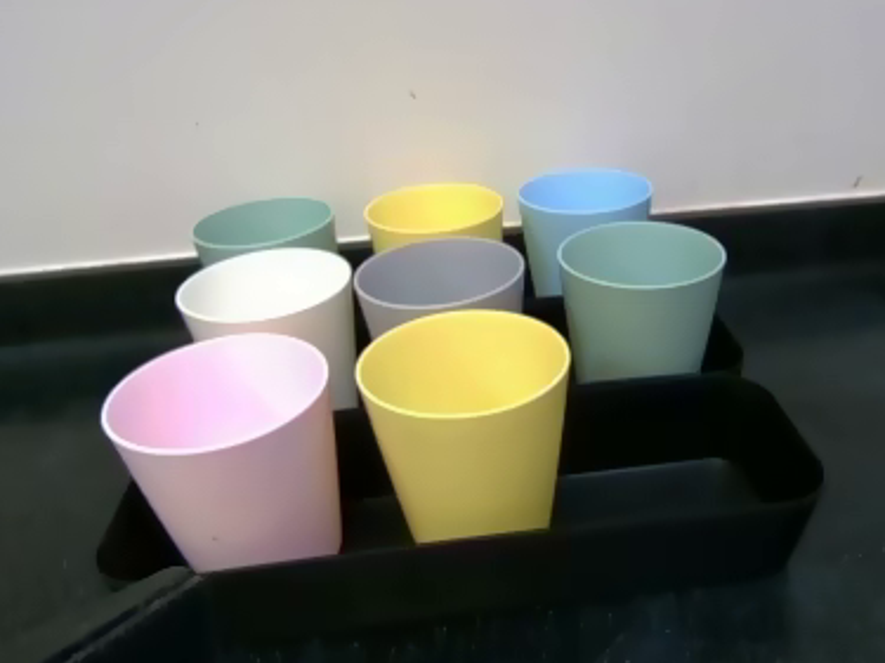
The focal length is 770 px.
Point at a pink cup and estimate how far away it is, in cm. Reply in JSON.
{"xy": [218, 414], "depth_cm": 29.4}
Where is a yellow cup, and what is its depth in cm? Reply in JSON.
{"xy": [466, 369], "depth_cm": 30.0}
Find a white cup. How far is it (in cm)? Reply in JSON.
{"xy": [277, 291], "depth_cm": 35.6}
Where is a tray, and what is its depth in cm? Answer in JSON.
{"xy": [690, 475], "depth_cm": 34.8}
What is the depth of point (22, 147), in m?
0.43
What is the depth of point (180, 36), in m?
0.41
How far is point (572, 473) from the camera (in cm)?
35.1
